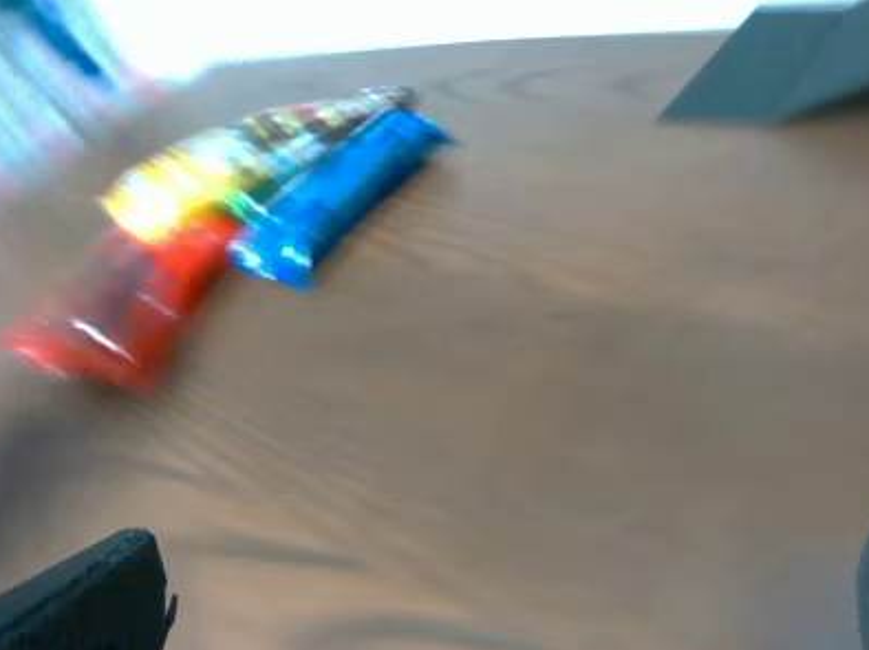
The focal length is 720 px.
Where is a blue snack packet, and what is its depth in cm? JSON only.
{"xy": [283, 245], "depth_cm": 46.8}
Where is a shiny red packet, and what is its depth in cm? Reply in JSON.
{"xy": [102, 331], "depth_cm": 44.1}
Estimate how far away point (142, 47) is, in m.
1.149
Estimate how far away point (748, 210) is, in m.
0.402
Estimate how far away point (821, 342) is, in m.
0.317
